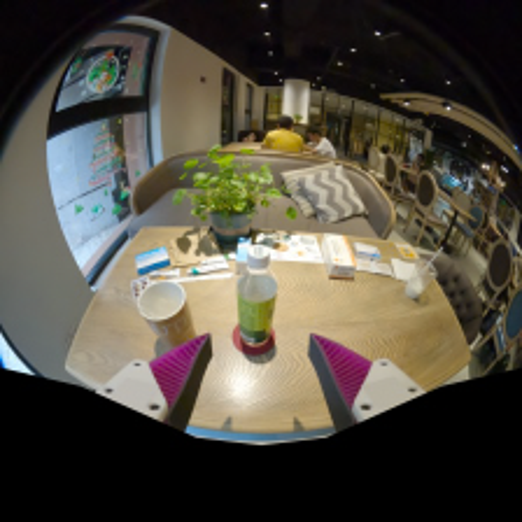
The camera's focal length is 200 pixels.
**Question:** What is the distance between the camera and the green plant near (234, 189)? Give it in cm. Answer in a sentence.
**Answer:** Looking through the camera, the green plant near (234, 189) is about 52.8 cm away.

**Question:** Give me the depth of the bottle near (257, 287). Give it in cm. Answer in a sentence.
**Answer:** Along the camera's viewing axis, the bottle near (257, 287) is 28.8 cm out.

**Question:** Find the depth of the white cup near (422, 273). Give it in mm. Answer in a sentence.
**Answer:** The depth of the white cup near (422, 273) is 439 mm.

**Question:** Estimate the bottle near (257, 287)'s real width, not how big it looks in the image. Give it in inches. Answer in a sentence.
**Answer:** The real width of the bottle near (257, 287) is roughly 2.1 in.

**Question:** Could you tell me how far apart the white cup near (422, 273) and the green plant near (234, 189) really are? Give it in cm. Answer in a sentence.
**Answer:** The direct distance between the white cup near (422, 273) and the green plant near (234, 189) works out to 58.6 cm.

